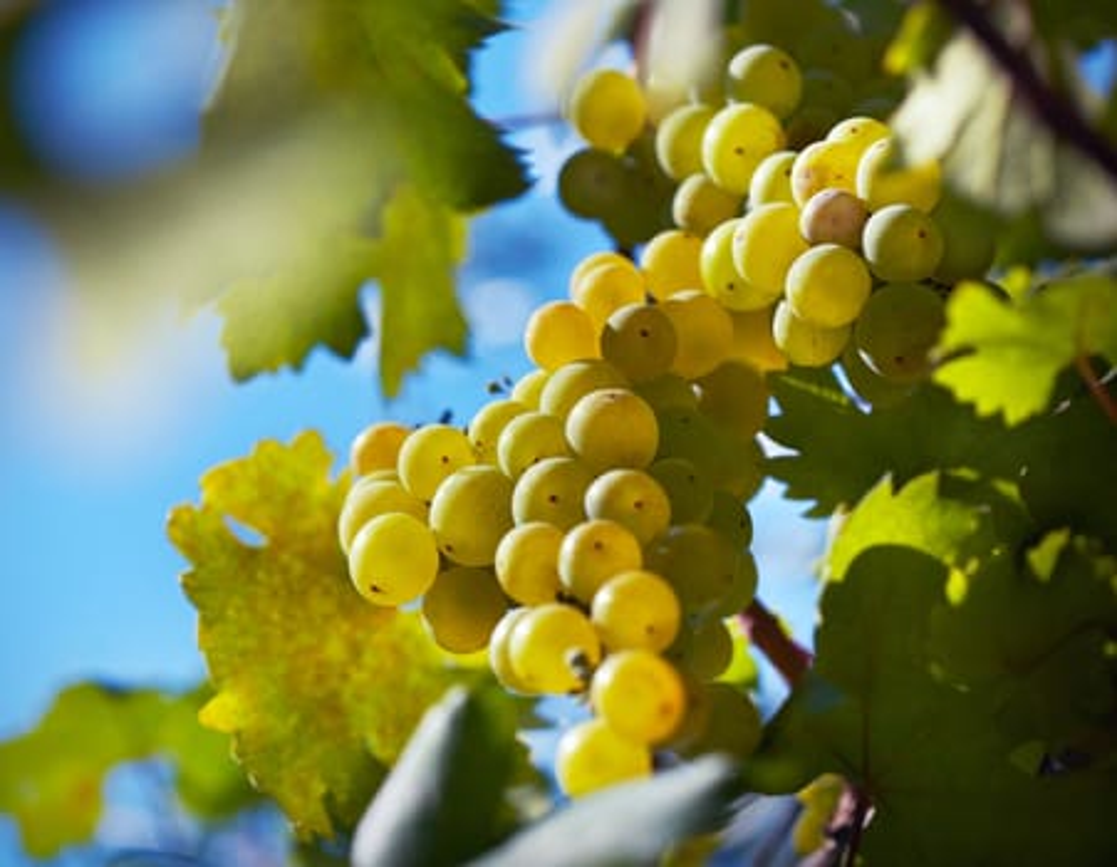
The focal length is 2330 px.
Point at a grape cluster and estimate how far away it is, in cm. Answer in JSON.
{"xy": [588, 516], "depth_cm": 33.3}
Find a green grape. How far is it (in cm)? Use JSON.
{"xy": [471, 514], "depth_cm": 34.1}
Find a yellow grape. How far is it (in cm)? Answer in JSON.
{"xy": [769, 248], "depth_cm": 36.6}
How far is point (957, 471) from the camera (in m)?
0.359
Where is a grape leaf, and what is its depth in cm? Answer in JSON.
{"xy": [298, 637], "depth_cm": 40.4}
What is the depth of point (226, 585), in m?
0.404
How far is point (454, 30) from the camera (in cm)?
41.0
